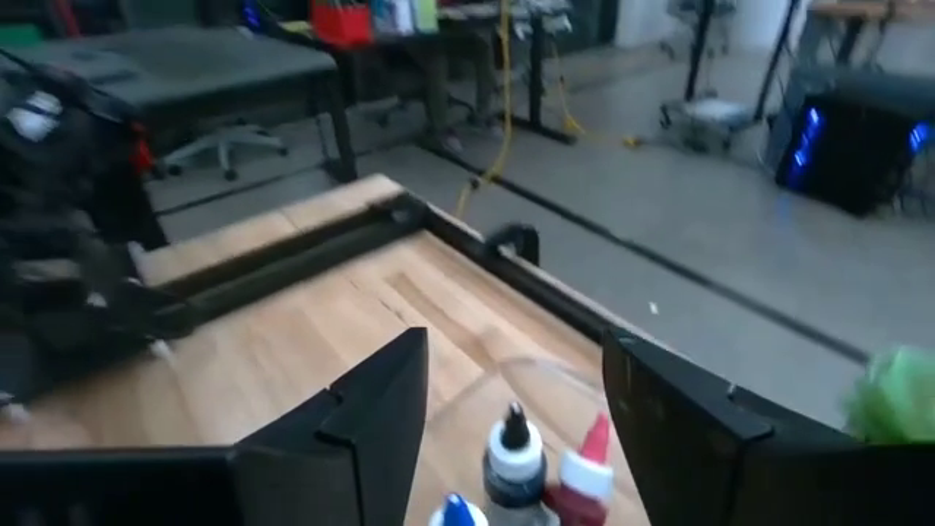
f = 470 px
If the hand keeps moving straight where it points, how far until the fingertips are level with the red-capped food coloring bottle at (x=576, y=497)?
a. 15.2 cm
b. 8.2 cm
b.
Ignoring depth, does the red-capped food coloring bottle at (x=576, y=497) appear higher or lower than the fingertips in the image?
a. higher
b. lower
b.
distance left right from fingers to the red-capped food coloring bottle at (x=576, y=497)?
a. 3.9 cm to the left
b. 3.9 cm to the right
b.
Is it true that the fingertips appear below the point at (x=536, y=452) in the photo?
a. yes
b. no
b.
